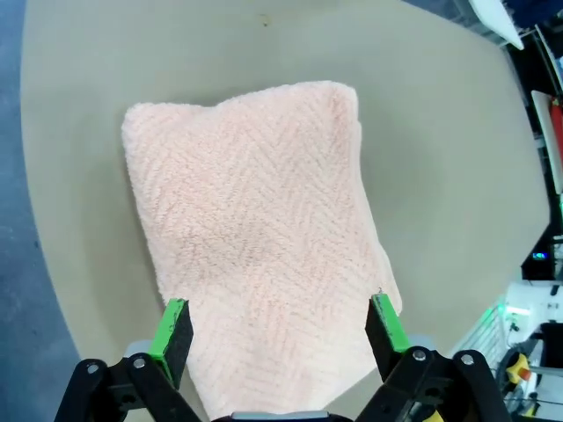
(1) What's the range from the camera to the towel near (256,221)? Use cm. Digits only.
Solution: 22.5
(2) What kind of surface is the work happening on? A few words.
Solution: A plain beige tabletop with rounded edges
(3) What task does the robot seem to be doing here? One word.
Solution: Folding
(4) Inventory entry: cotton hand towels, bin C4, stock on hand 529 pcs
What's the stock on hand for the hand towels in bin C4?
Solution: 529 pcs
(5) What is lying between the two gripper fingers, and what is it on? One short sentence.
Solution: A pale pink towel is lying on the table between the gripper fingers.
